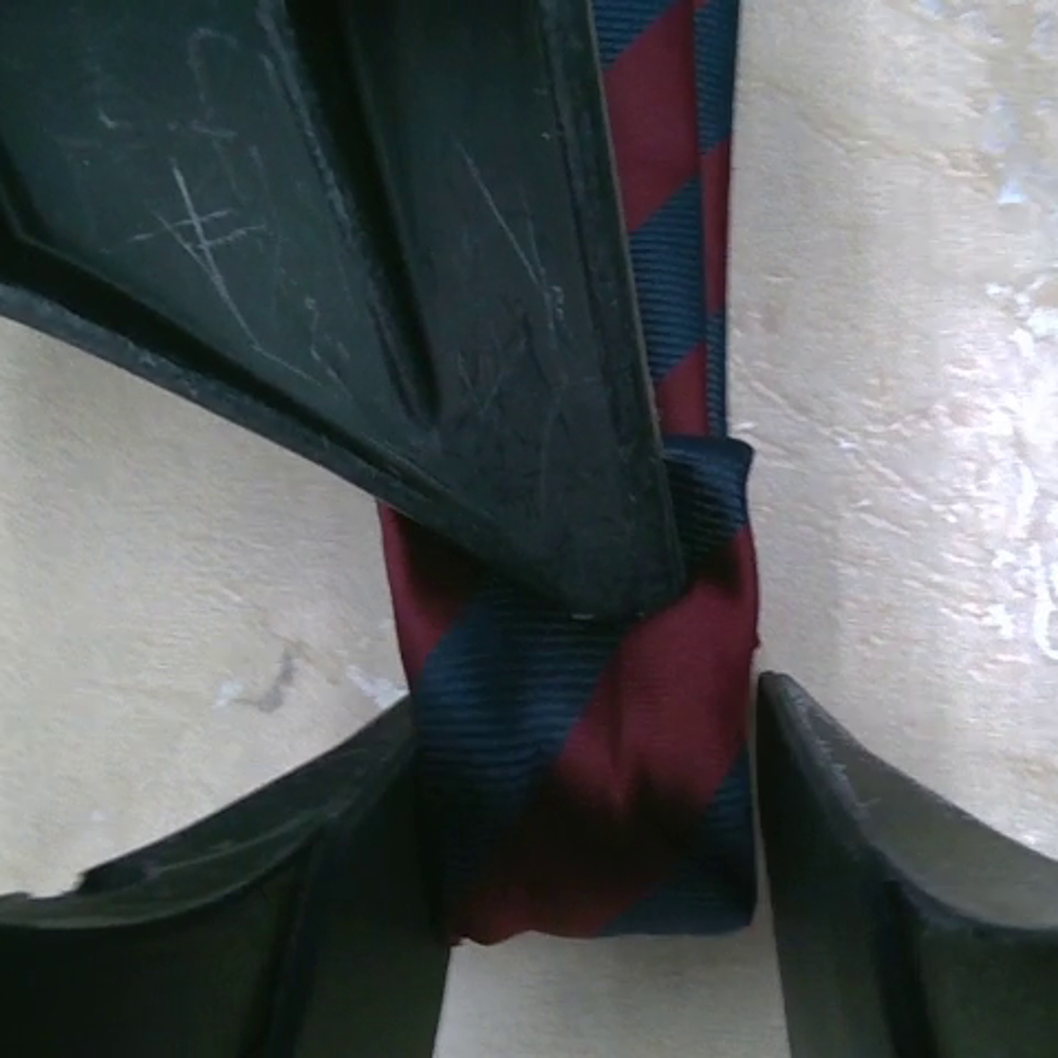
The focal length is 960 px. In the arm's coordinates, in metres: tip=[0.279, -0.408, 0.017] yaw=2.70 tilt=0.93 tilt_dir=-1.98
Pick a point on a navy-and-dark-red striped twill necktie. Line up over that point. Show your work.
Navy-and-dark-red striped twill necktie: pixel (578, 715)
Spot straight below the gripper: (617, 689)
Offset right in the picture ≈ -0.002 m
Offset up in the picture ≈ -0.001 m
Picture right, in the arm's axes = (cos(yaw), sin(yaw)) = (cos(2.70), sin(2.70)) = (-0.904, 0.427)
Picture up, in the arm's axes = (-sin(yaw), cos(yaw)) = (-0.427, -0.904)
Move = offset right × picture right + offset up × picture up = -0.002 × (-0.904, 0.427) + (-0.001) × (-0.427, -0.904) = (0.002, 0.000) m
New position = tip + move = (0.279, -0.408) + (0.002, 0.000) = (0.281, -0.408) m
Length of the move = √(0.002² + 0.000²) = 0.002 m
Lined up before moving (within 0.02 m)? 0.002 < 0.02, so yes
